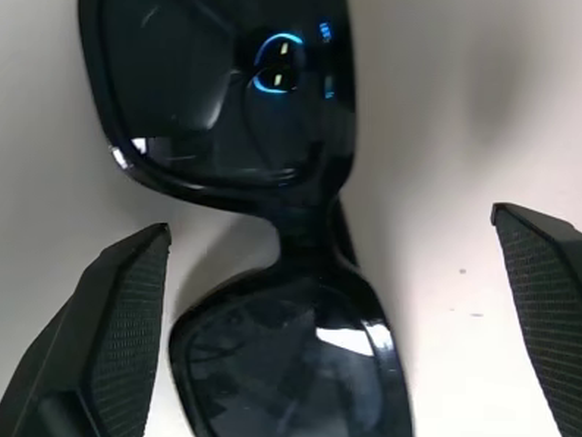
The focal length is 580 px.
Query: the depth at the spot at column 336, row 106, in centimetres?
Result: 11.7cm
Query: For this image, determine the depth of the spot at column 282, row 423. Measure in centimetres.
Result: 12.7cm
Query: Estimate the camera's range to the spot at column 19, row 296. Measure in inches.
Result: 4.7in
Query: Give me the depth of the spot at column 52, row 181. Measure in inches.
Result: 4.5in
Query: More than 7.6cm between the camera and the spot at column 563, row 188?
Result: Yes
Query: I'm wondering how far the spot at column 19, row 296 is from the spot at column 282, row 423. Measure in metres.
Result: 0.062m
